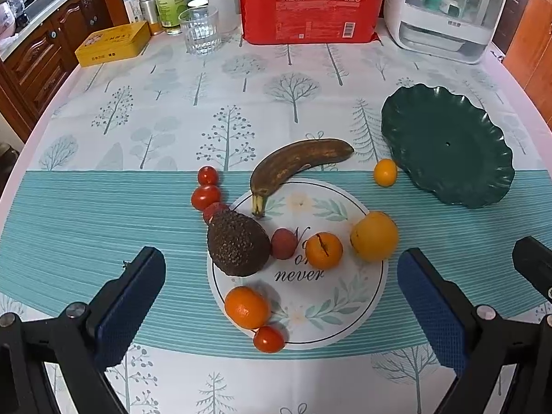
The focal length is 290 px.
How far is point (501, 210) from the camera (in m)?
0.324
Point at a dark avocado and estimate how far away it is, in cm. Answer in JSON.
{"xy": [238, 244], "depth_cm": 25.7}
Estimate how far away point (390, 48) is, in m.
0.554
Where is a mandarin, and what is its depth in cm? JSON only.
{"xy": [247, 306], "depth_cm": 23.6}
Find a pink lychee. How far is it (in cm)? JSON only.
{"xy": [283, 244], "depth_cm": 28.6}
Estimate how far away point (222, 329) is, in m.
0.257
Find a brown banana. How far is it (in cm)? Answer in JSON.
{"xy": [303, 158], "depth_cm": 34.7}
